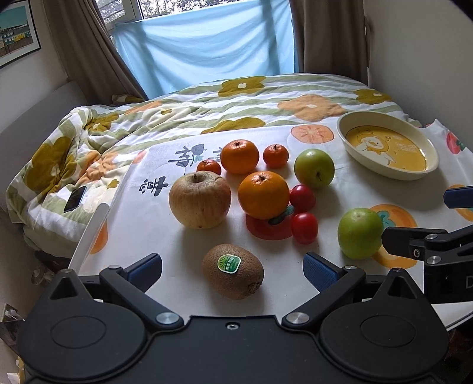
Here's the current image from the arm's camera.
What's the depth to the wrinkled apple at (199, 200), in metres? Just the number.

0.232

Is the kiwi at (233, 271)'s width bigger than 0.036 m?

yes

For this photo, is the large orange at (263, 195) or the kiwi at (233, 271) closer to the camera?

kiwi

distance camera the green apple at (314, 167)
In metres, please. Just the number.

0.261

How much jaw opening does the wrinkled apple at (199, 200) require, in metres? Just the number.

0.072

